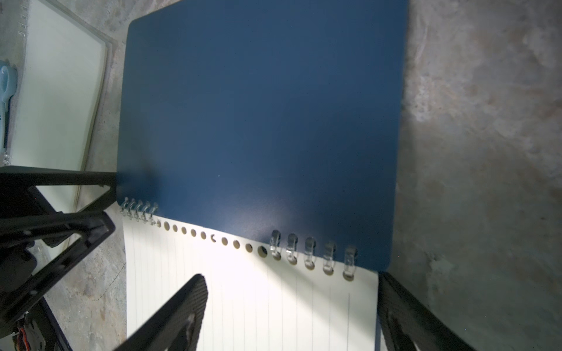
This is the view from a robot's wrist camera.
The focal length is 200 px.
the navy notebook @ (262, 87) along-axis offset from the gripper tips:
57 mm.
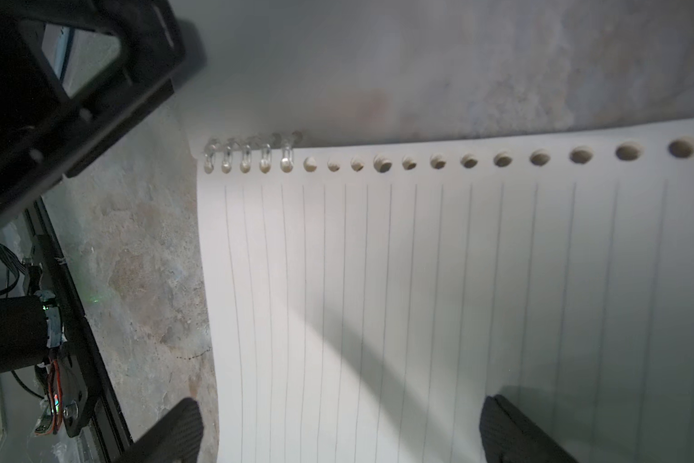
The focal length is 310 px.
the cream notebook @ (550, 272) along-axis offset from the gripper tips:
15 mm.
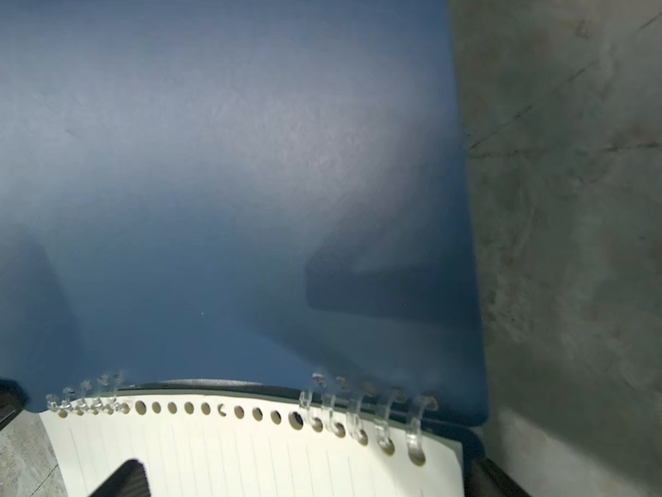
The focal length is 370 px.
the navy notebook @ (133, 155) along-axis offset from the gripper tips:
51 mm.
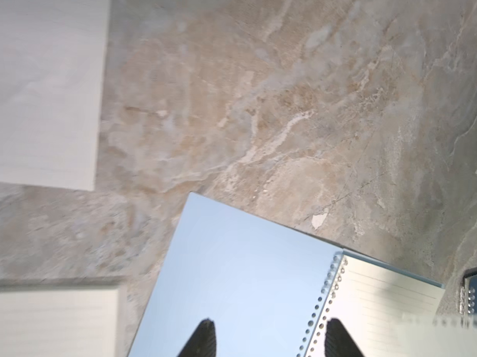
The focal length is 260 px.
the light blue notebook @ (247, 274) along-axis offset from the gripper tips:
138 mm.
